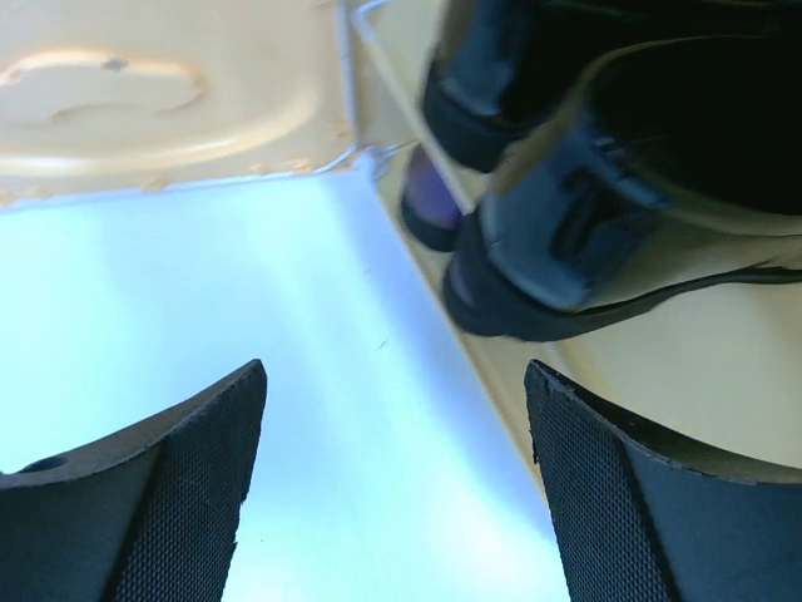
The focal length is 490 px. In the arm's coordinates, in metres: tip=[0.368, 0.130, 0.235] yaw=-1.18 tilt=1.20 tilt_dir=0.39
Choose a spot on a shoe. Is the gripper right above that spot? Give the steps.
Shoe: pixel (649, 195)
Spot straight below the gripper: (397, 430)
Error right in the image ≈ 0.073 m
Error up in the image ≈ 0.043 m
Image right, in the arm's axes = (cos(yaw), sin(yaw)) = (cos(-1.18), sin(-1.18)) = (0.381, -0.925)
Image up, in the arm's axes = (-sin(yaw), cos(yaw)) = (0.925, 0.381)
Move = error right × image right + error up × image up = 0.073 × (0.381, -0.925) + 0.043 × (0.925, 0.381) = (0.068, -0.051) m
Goal = tip + move = (0.368, 0.130) + (0.068, -0.051) = (0.436, 0.079) m
Length of the move = √(0.068² + (-0.051)²) = 0.085 m
Lined up (within 0.02 m)? 0.085 ≥ 0.02, so no
